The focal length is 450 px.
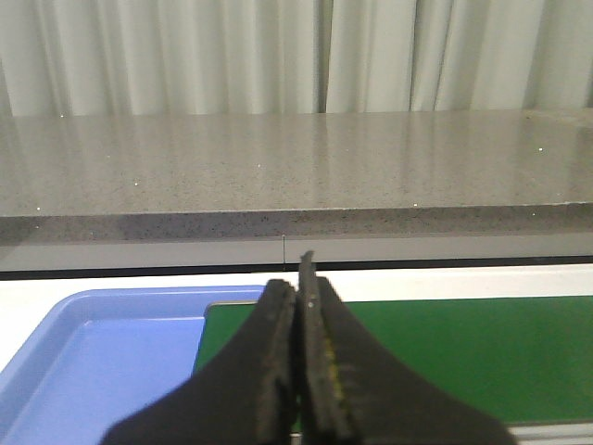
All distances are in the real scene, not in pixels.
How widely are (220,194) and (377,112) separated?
0.675 meters

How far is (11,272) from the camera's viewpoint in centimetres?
63.1

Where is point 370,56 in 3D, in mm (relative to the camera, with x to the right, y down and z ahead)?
(188, -377, 1178)

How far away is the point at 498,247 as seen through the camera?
0.643 metres

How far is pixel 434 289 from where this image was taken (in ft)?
1.946

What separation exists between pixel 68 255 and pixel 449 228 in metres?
0.522

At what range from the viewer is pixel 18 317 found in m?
0.544

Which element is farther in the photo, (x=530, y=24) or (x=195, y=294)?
(x=530, y=24)

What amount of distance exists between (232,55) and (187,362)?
89.0 cm

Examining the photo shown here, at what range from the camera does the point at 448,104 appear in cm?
124.1

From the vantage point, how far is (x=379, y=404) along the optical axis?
6.4cm

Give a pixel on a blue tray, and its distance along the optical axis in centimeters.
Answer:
(82, 370), 46.1 centimeters

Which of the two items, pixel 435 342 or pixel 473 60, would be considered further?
pixel 473 60

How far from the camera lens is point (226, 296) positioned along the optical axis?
0.538m

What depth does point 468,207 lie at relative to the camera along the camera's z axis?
61.1cm

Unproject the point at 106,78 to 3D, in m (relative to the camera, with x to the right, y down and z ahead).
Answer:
(-0.490, -0.316, 1.173)

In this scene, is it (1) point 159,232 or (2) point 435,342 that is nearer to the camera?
(2) point 435,342

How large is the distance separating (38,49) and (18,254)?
2.314 feet
